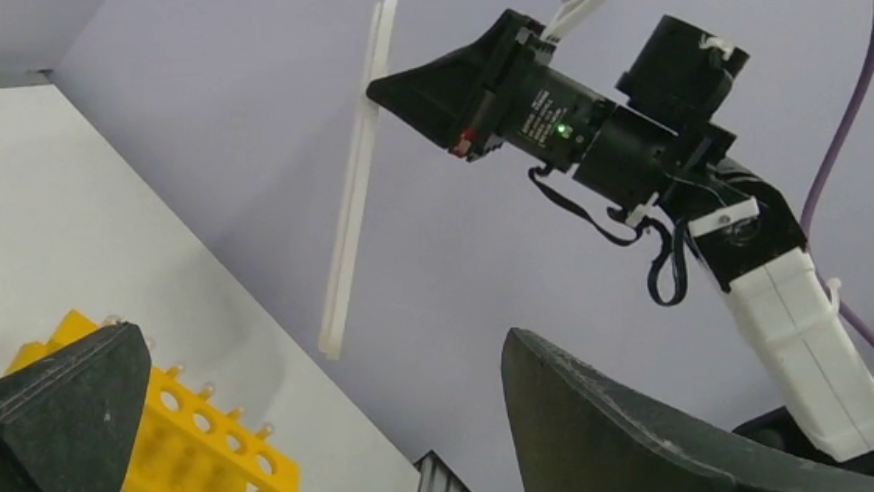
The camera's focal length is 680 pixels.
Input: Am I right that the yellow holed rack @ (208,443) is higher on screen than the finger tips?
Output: No
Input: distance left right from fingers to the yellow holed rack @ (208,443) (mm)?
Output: 99mm to the left
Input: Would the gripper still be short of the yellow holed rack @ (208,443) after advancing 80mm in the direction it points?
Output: Yes
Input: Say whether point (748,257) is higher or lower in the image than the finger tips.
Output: Higher
